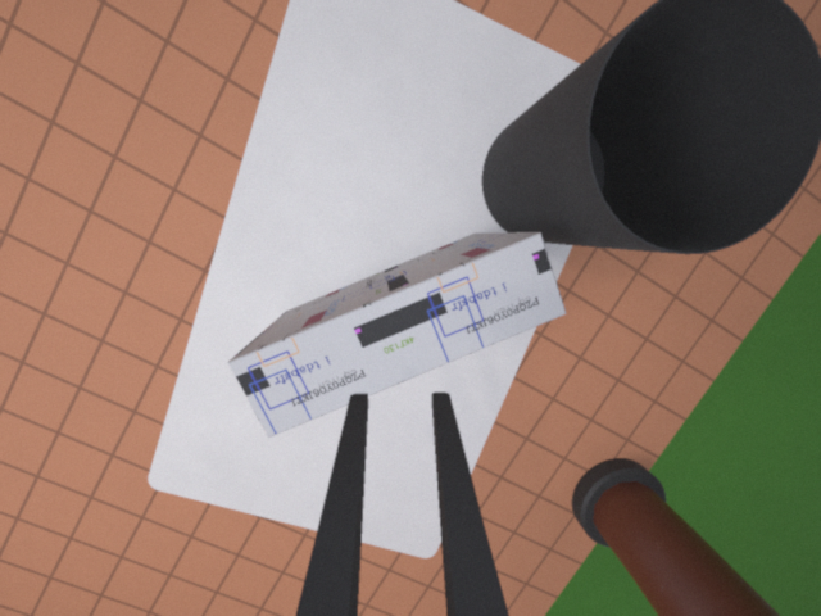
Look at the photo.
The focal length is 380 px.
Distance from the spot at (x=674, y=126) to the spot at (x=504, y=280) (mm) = 162
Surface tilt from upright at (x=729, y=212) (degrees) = 0
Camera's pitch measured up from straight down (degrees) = 12
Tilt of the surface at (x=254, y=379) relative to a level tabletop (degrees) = 0
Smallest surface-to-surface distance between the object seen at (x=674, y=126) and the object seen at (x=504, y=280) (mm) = 18
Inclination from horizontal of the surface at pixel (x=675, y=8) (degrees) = 90
